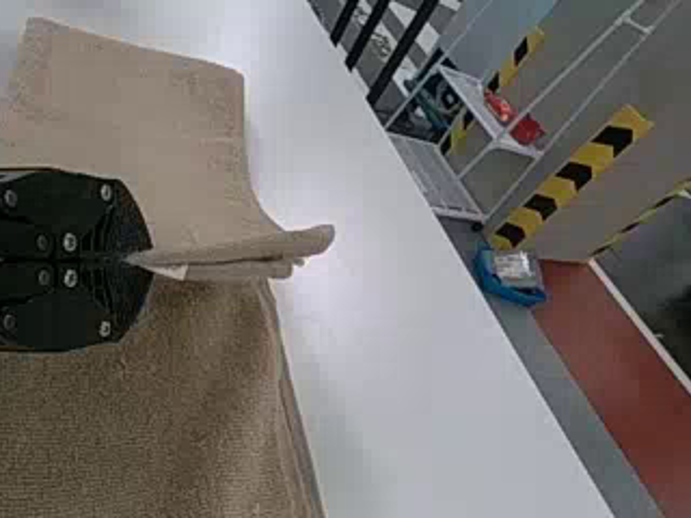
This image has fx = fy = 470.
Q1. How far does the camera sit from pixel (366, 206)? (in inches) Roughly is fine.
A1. 18

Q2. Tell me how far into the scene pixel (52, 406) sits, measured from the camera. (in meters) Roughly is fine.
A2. 0.20

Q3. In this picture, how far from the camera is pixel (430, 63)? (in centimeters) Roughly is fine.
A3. 274

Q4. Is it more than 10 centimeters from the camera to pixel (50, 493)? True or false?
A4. true

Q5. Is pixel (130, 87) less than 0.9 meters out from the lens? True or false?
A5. true

